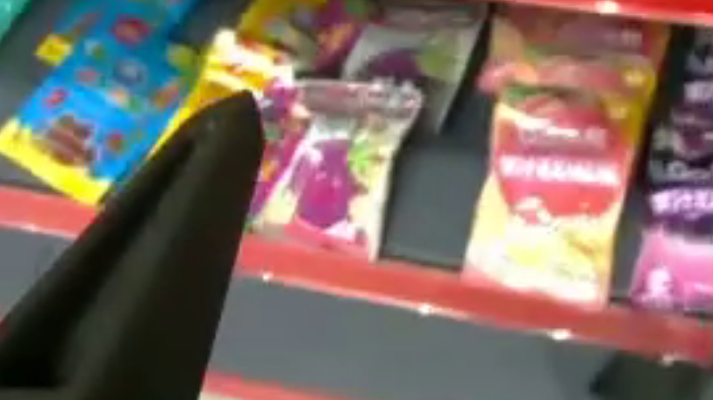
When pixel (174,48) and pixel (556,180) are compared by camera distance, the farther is pixel (174,48).
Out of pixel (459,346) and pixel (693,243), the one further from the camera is pixel (459,346).
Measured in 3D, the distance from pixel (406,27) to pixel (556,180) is 8.4 in.
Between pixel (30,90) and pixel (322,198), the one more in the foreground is pixel (322,198).
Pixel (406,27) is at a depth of 30.4 in.
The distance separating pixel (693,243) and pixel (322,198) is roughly 11.9 in.
